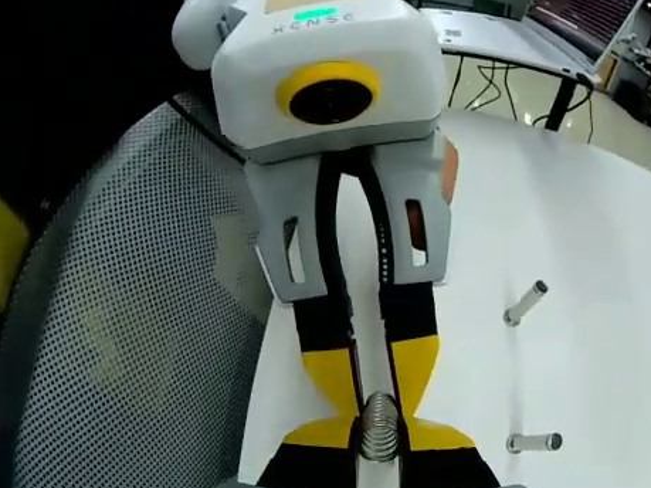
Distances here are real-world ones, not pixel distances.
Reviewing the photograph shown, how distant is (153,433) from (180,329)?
3.20 inches

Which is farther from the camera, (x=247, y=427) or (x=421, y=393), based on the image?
(x=247, y=427)

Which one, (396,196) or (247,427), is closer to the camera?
(396,196)

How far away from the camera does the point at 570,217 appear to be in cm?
28.1

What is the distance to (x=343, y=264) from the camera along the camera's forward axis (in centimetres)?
27.3

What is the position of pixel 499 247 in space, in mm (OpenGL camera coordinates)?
(173, 1, -265)

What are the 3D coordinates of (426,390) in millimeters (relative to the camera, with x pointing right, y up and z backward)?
(73, -109, -195)

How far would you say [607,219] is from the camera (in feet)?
0.903

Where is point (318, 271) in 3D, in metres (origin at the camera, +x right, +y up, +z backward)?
(-0.003, -0.011, -0.121)

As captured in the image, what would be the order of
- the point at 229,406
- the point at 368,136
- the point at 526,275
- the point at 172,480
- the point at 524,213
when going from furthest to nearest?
the point at 524,213
the point at 526,275
the point at 229,406
the point at 172,480
the point at 368,136

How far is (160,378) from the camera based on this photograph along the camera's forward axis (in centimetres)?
17.7

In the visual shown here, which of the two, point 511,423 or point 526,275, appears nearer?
point 511,423

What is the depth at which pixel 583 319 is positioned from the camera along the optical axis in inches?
8.00

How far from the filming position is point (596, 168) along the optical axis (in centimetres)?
34.3

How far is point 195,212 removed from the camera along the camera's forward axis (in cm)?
22.2

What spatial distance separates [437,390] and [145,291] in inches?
8.86

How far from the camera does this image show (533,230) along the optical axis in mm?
275

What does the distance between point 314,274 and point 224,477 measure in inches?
8.41

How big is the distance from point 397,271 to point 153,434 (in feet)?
0.652

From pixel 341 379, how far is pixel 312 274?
46 mm

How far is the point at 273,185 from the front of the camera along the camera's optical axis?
0.405 feet

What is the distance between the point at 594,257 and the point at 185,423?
44.3 cm

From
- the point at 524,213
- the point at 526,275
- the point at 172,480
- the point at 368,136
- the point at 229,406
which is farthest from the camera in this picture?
the point at 524,213
